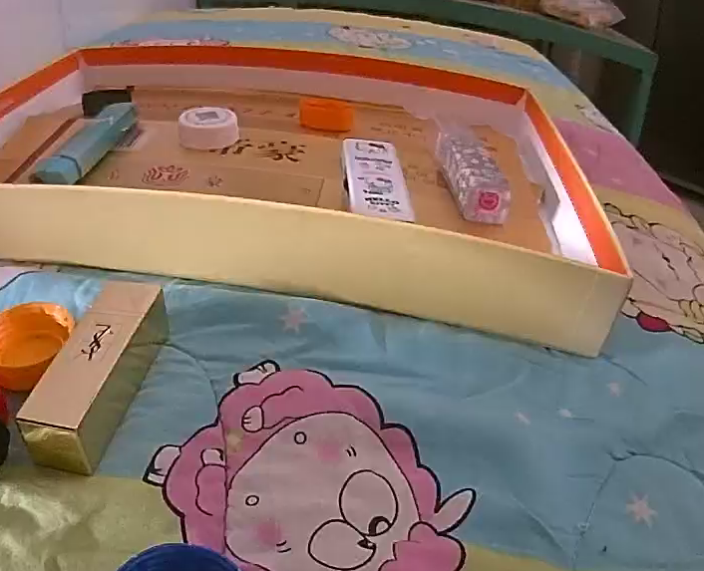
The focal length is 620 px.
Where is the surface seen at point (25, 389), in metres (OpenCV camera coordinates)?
(-0.092, 0.027, 0.155)

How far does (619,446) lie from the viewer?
17.2 centimetres

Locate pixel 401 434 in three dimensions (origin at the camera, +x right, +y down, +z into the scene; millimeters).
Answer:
(14, 39, 161)

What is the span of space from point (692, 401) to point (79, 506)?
0.203 meters

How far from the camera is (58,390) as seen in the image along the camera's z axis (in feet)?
0.451

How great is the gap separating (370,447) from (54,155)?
203mm

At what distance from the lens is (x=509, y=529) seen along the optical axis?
0.141 meters

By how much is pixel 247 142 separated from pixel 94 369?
0.611 ft

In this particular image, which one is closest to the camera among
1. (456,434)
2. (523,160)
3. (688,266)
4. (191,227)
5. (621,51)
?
(456,434)

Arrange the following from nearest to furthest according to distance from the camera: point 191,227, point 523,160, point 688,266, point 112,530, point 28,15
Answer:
point 112,530 < point 191,227 < point 688,266 < point 523,160 < point 28,15

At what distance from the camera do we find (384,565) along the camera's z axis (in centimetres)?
12.8

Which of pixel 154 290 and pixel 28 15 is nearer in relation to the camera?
pixel 154 290

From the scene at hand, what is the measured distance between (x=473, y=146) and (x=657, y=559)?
0.656ft

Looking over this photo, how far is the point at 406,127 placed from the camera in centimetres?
36.3

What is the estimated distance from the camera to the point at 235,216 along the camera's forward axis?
0.193 meters

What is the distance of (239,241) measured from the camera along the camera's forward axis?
198 mm

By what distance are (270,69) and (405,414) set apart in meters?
0.288

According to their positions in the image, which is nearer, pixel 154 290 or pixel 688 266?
pixel 154 290

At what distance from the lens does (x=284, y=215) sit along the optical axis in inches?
7.51

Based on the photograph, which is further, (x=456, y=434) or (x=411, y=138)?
(x=411, y=138)

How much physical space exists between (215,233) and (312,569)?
113 mm

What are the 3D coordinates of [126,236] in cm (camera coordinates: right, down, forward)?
(-7.5, -1.8, 20.1)

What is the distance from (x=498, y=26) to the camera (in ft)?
3.252
